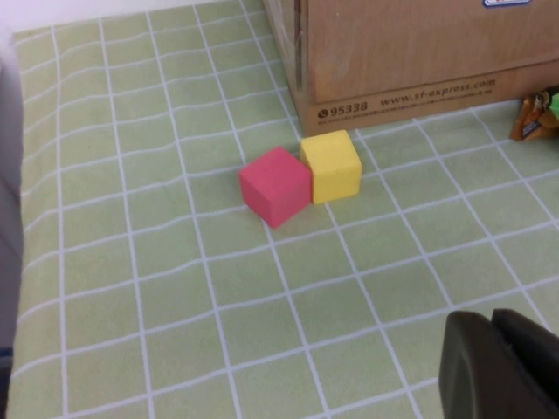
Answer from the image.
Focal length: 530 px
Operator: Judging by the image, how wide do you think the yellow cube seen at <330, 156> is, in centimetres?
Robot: Roughly 3.7 centimetres.
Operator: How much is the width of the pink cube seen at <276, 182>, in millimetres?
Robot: It's about 54 millimetres across.
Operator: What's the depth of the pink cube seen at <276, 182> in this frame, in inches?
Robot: Maybe 15.0 inches.
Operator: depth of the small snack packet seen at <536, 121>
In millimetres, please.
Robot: It's 442 millimetres away.
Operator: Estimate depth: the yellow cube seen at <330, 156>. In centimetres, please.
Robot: Maybe 39.3 centimetres.
